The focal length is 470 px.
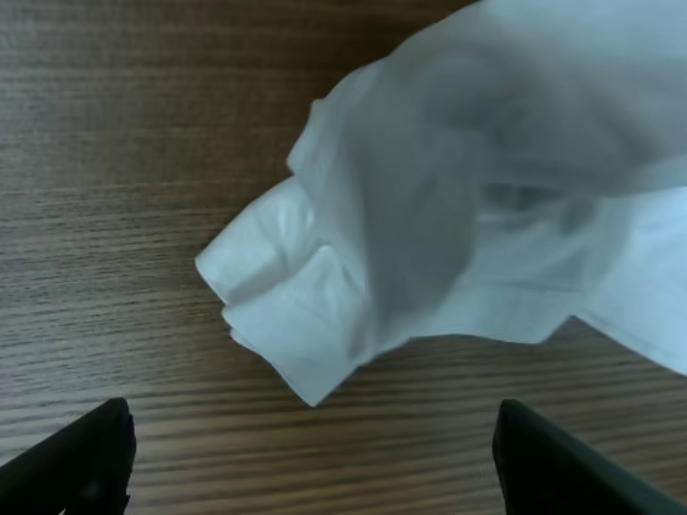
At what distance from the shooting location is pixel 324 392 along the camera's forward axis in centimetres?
17.2

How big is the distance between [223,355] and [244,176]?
0.062m

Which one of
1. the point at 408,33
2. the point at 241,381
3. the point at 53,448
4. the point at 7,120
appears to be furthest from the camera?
the point at 241,381

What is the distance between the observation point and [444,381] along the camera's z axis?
0.188 m

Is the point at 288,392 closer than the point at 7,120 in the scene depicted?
No

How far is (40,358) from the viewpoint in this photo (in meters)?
0.140

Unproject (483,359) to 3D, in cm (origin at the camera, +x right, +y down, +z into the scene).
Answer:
(5.6, 4.1, 18.9)

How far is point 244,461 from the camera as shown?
0.571ft

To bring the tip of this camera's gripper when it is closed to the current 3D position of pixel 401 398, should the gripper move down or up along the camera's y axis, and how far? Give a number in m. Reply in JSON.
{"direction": "down", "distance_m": 0.022}

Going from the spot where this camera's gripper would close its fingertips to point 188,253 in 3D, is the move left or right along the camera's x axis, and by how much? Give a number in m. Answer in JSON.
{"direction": "left", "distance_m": 0.042}

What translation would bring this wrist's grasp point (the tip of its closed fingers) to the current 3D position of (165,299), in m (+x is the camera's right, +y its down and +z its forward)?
(-0.050, -0.021, 0.050)

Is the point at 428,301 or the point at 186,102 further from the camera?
the point at 428,301

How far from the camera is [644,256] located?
192 millimetres

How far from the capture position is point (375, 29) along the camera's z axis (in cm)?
13.5

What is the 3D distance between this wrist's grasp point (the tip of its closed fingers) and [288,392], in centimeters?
7.7

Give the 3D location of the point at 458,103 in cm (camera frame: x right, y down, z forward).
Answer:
(3.6, -4.8, 14.8)

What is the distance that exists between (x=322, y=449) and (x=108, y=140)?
0.135 meters

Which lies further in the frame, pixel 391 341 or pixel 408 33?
pixel 391 341

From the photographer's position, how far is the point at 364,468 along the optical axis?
19.2 cm

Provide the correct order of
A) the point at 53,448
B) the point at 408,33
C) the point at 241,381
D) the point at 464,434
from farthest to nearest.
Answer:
the point at 464,434
the point at 241,381
the point at 408,33
the point at 53,448

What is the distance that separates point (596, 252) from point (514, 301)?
3.7 cm

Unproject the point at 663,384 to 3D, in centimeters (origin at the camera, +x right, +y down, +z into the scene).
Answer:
(15.0, 6.0, 22.5)

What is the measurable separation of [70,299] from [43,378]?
0.029m

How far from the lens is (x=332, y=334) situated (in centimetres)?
16.3

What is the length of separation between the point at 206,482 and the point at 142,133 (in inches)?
5.08

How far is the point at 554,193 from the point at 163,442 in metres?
0.165

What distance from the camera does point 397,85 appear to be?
5.53 inches
